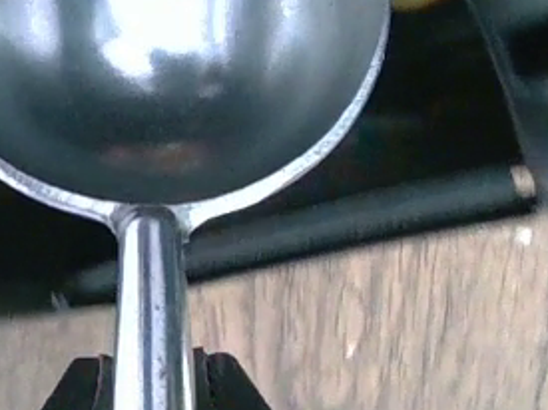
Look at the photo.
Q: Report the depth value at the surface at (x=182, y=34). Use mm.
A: 96 millimeters
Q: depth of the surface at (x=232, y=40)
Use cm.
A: 9.7 centimeters
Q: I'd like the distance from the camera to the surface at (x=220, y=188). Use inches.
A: 3.4 inches
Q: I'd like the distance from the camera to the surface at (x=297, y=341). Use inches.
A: 9.0 inches
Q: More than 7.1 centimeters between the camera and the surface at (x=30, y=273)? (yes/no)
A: Yes
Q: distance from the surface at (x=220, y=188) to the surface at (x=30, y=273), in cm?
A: 9.5 centimeters
